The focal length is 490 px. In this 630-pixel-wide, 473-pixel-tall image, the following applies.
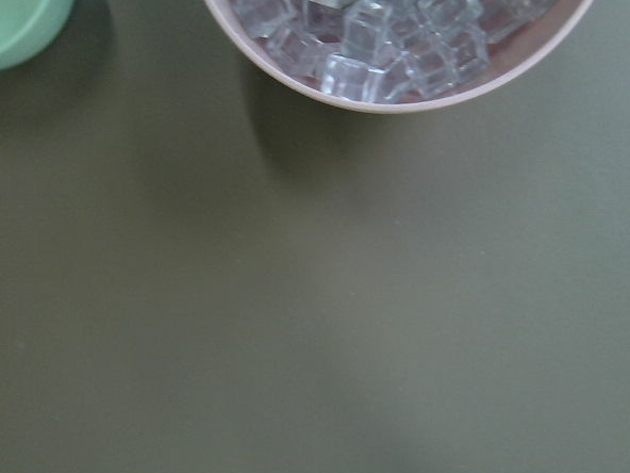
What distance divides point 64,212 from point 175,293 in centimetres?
9.4

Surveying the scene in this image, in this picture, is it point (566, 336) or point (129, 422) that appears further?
point (129, 422)

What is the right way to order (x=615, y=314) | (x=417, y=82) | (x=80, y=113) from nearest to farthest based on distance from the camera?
1. (x=417, y=82)
2. (x=615, y=314)
3. (x=80, y=113)

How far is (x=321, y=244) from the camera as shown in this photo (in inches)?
12.77

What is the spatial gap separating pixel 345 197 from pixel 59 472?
27.4cm

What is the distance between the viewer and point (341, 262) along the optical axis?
0.32 m

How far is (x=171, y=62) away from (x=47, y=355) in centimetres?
21.7

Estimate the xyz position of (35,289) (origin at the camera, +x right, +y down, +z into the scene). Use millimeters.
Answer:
(-192, 36, 341)

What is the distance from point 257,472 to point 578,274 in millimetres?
248

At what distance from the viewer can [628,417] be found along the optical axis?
312 mm

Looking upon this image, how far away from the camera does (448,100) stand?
0.24 meters

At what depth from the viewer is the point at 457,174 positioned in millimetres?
315

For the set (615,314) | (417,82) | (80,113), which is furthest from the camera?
(80,113)

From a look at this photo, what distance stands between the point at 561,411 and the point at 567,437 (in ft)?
0.06

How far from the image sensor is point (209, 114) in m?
0.33

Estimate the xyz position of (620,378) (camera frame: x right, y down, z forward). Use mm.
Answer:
(196, 91, 312)

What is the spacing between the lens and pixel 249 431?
1.093 ft

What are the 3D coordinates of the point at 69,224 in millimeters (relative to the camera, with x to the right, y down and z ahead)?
(-167, -8, 338)

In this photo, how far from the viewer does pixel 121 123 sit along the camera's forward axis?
33.2 centimetres

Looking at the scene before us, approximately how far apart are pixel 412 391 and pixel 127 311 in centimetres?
19.8

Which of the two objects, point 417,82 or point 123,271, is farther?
point 123,271

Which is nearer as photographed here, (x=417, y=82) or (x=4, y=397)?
(x=417, y=82)

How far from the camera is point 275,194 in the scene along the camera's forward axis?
1.069 feet
